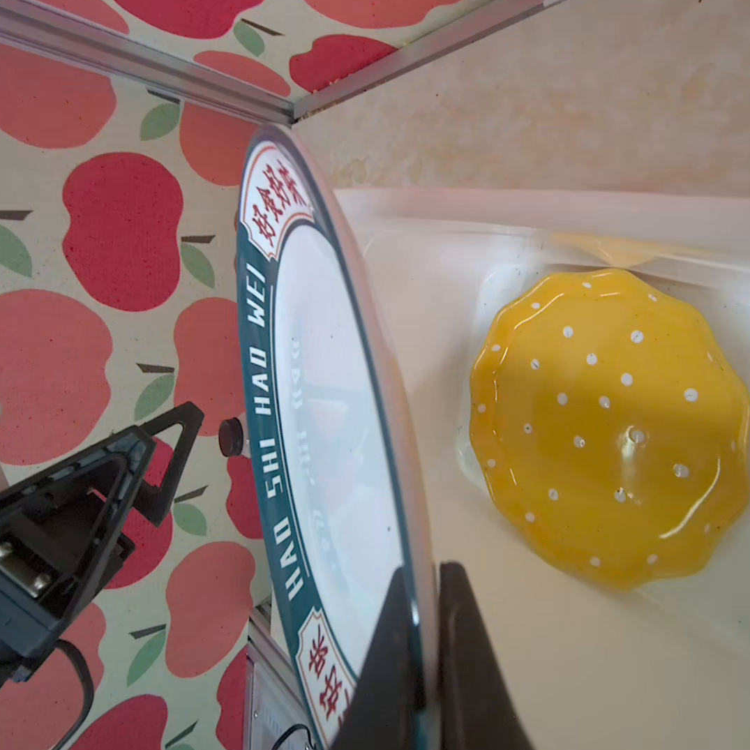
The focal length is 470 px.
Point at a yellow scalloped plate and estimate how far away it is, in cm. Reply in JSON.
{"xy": [608, 389], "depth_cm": 30.4}
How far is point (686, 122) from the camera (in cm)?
30.4
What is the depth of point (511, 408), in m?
0.351
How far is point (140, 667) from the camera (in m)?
0.639
